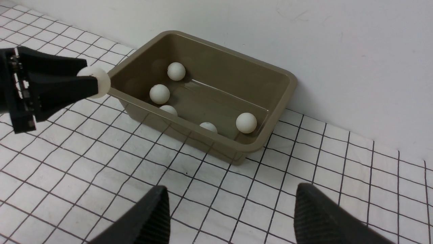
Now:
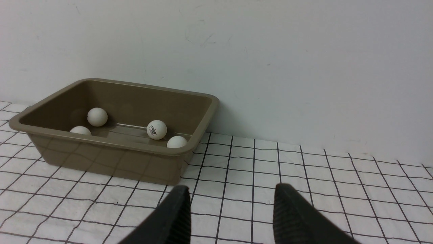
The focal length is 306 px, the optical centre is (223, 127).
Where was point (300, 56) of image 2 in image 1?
[404, 56]
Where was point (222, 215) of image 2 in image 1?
[276, 209]
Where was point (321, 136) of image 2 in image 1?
[400, 138]
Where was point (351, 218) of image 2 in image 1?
[403, 241]
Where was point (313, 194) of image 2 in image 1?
[371, 205]
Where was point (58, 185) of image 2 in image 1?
[139, 143]
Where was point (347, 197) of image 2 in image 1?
[406, 217]
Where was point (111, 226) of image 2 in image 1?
[179, 197]
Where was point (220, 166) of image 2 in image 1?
[283, 151]
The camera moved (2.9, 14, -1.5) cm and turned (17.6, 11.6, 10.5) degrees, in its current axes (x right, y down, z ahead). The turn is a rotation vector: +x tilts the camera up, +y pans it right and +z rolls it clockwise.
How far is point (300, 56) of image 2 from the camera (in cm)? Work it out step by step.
Same point in image 1: (404, 56)
Lens distortion: small
Corrected for the turn = (404, 56) rotated by (-17.6, -11.6, -10.5) degrees = (318, 130)
Disparity in y = 130 − 56 = 74 px
Pixels from centre = 130 − 127 = 3 px
Depth = (focal length × move down − pixels from centre × move ahead) / disparity = (306 × 14 − 3 × (-1.5)) / 74 = (4284 − (-4.5)) / 74 = 4288.5 / 74 = 58.0 cm
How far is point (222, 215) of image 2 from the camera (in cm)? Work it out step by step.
Same point in image 1: (276, 209)
Lens distortion: small
Corrected for the turn = (276, 209) rotated by (-17.6, -11.6, -10.5) degrees = (241, 312)
Disparity in y = 312 − 215 = 97 px
Pixels from centre = 312 − 127 = 185 px
Depth = (focal length × move down − pixels from centre × move ahead) / disparity = (306 × 14 − 185 × (-1.5)) / 97 = (4284 − (-277.5)) / 97 = 4561.5 / 97 = 47.0 cm
